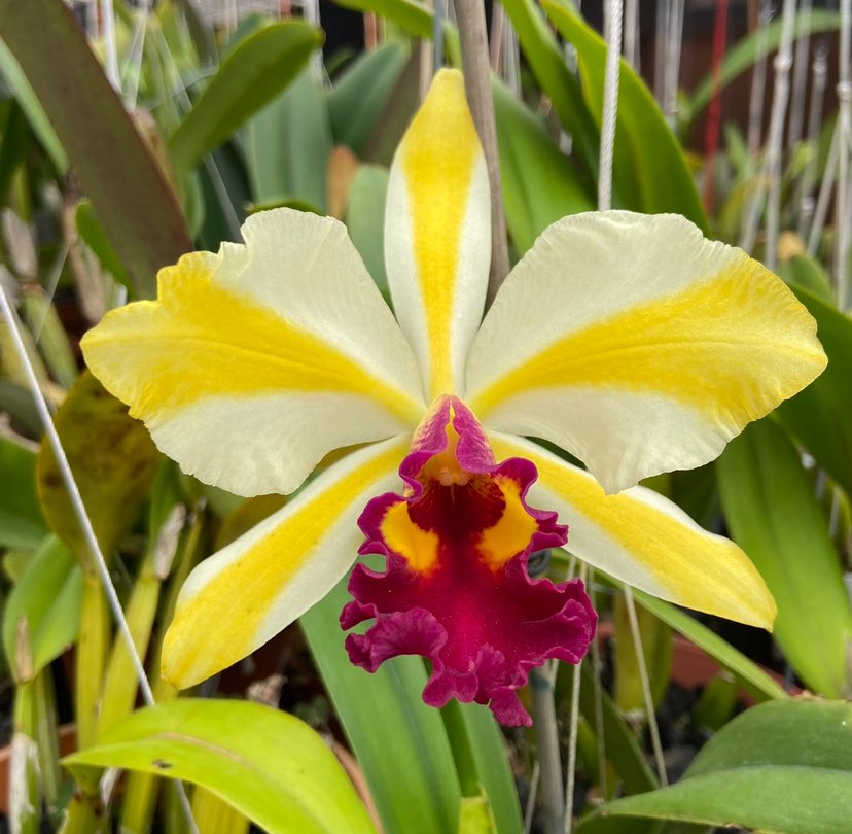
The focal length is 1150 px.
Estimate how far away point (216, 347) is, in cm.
19.9
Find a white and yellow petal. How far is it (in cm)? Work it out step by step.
Position in the image: (638, 344)
Endpoints: (471, 353), (814, 338)
Apparent size = sqrt((814 - 471)^2 + (353 - 338)^2) = 343 px
Actual size ≈ 6.0 cm
Distance = focal length * actual size / apparent size = 1150 * 6.0 / 343 = 20.1 cm
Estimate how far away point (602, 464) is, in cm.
20.8
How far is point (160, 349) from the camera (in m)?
0.19
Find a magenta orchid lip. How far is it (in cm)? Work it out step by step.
Position in the image: (464, 572)
Endpoints: (430, 409), (501, 721)
Apparent size = sqrt((501 - 430)^2 + (721 - 409)^2) = 320 px
Actual size ≈ 5.7 cm
Distance = focal length * actual size / apparent size = 1150 * 5.7 / 320 = 20.5 cm
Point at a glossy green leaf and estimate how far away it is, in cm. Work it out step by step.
Position in the image: (236, 763)
Endpoints: (112, 729), (359, 800)
Apparent size = sqrt((359 - 112)^2 + (800 - 729)^2) = 257 px
Actual size ≈ 4.8 cm
Distance = focal length * actual size / apparent size = 1150 * 4.8 / 257 = 21.5 cm
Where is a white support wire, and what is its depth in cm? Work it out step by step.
Position in the image: (646, 686)
Endpoints: (626, 585), (663, 787)
Apparent size = sqrt((663 - 626)^2 + (787 - 585)^2) = 205 px
Actual size ≈ 4.6 cm
Distance = focal length * actual size / apparent size = 1150 * 4.6 / 205 = 25.8 cm
